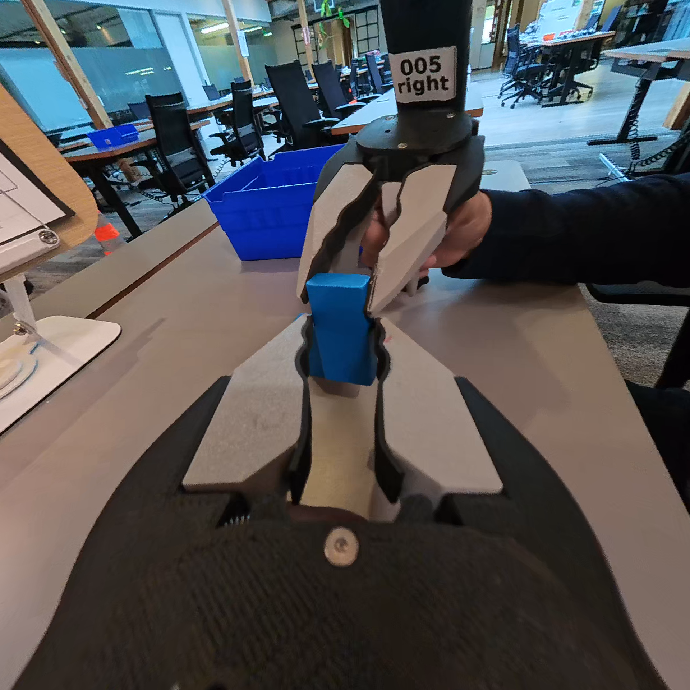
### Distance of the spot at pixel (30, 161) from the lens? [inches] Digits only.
10.5

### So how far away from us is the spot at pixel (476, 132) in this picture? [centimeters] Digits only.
18.4

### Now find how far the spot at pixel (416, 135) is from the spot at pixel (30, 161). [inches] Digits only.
13.7

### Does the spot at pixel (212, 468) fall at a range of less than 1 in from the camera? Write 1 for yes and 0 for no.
0

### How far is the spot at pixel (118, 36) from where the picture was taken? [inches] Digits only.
195.5

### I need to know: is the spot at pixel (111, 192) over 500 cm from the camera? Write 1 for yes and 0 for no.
0

